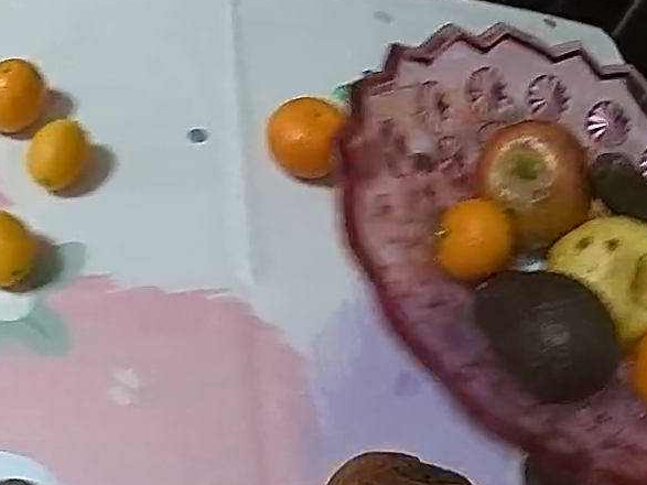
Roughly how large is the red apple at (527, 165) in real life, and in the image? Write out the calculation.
True size ≈ 6.3 cm
Edges: (500, 130), (575, 226)
Size in the image = √((575 - 500)² + (226 - 130)²) = 122 px
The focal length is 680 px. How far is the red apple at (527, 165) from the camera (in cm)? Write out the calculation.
Depth = focal length × true size / size in the image = 680 × 6.3 / 122 = 35.1 cm
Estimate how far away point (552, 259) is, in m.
0.335
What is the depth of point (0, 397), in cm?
25.7
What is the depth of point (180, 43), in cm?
37.6
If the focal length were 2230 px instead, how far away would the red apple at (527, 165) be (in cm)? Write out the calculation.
Depth = focal length × true size / size in the image = 2230 × 6.3 / 122 = 115.2 cm
